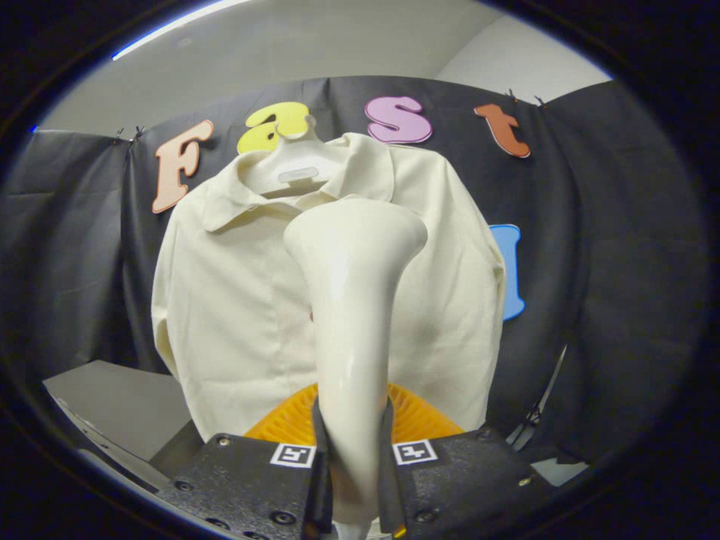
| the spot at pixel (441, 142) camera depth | 56.7 cm |
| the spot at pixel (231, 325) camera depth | 23.4 cm |
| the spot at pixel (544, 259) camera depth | 58.6 cm |
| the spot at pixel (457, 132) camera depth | 56.7 cm |
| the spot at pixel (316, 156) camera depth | 27.3 cm |
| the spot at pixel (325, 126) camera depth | 55.8 cm |
